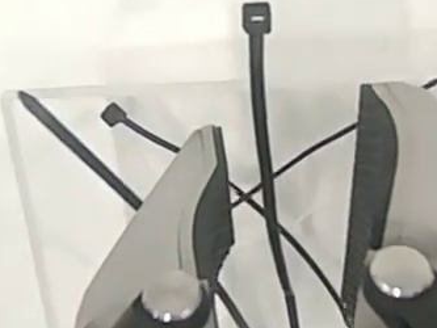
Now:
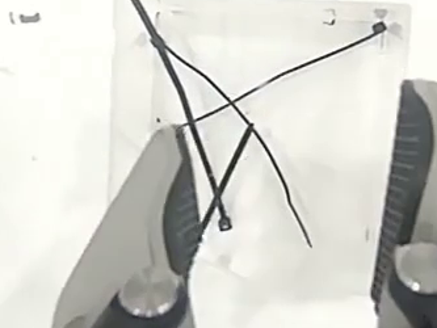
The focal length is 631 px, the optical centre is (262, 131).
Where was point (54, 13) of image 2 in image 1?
out of view
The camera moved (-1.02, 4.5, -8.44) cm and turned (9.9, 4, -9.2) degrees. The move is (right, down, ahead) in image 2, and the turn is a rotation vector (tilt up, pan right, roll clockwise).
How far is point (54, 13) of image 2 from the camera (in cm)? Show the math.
In image 1: out of view, so can't triangulate
Depth: about 23.2 cm
